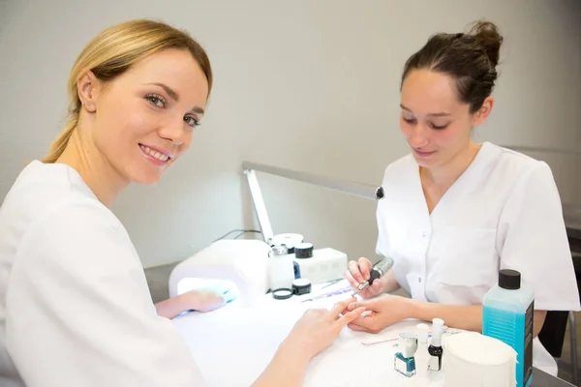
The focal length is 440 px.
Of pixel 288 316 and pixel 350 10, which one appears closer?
pixel 288 316

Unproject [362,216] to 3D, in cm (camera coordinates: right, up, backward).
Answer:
(38, -12, -233)

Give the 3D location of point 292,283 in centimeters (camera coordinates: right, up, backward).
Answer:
(1, -27, -131)

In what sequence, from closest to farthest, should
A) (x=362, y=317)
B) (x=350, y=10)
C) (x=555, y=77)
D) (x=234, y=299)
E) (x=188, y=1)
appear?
(x=362, y=317) < (x=234, y=299) < (x=188, y=1) < (x=350, y=10) < (x=555, y=77)

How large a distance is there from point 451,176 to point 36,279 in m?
1.01

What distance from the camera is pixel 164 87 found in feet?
2.60

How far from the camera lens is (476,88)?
3.64ft

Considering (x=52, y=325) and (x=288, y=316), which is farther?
(x=288, y=316)

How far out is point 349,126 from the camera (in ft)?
7.26

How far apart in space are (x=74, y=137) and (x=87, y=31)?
912 millimetres

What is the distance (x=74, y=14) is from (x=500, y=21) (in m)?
2.55

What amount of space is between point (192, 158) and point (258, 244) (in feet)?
1.81

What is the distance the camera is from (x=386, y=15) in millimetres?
2283

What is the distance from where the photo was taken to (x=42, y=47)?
58.1 inches

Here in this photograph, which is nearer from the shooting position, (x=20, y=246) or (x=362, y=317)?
(x=20, y=246)

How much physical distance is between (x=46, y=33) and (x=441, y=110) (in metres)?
1.29

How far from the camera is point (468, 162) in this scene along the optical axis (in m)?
1.20

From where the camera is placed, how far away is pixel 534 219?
105 centimetres

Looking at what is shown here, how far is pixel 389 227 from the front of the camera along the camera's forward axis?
1348 millimetres

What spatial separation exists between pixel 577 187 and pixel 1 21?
3.87 m

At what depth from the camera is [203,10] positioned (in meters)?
1.74

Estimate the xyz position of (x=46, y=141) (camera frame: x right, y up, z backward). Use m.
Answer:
(-0.84, 0.18, -1.53)

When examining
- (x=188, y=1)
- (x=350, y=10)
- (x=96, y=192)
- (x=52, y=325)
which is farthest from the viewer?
(x=350, y=10)
